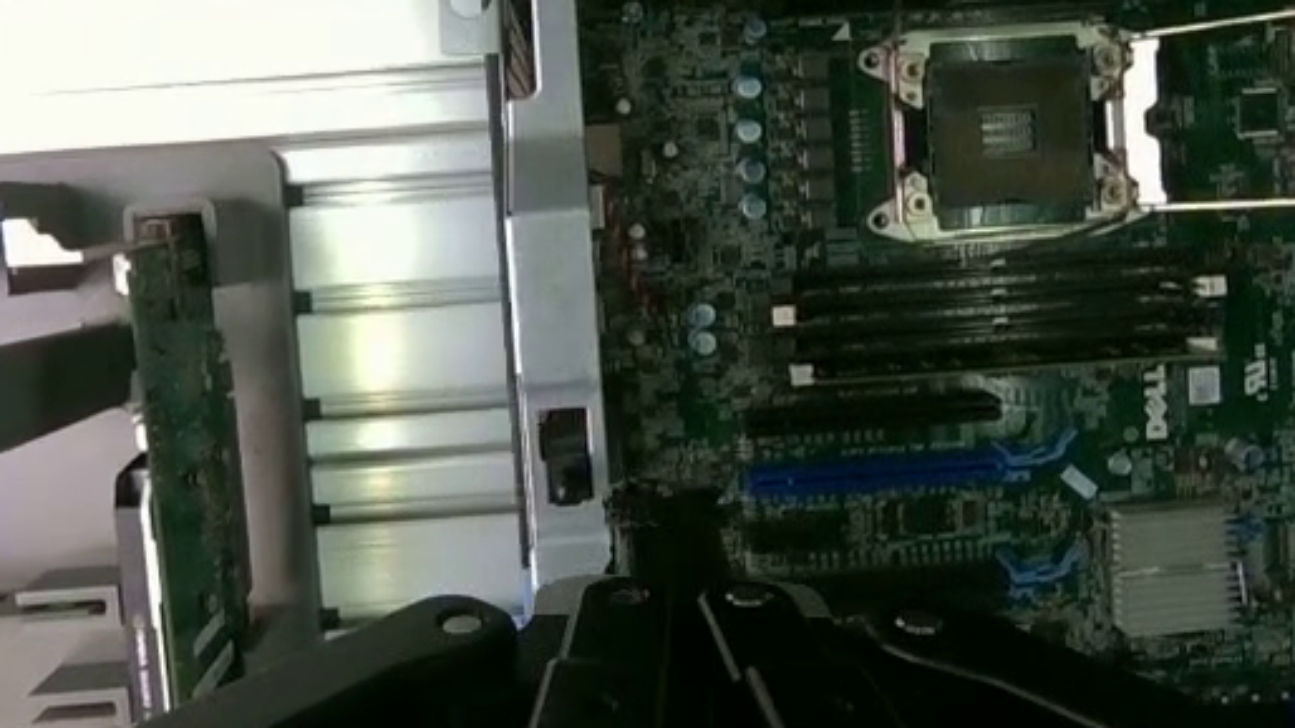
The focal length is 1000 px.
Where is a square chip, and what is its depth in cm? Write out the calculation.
Position in the image: (1006, 122)
Endpoints: (928, 131), (1092, 127)
Span in pixels = sqrt((1092 - 928)**2 + (131 - 127)**2) = 164 px
Real span ~ 5.8 cm
Distance = focal length * real span / span in pixels = 1000 * 5.8 / 164 = 35.4 cm
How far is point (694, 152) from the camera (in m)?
0.34
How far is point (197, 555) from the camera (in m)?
0.30
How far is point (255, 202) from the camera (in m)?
0.36
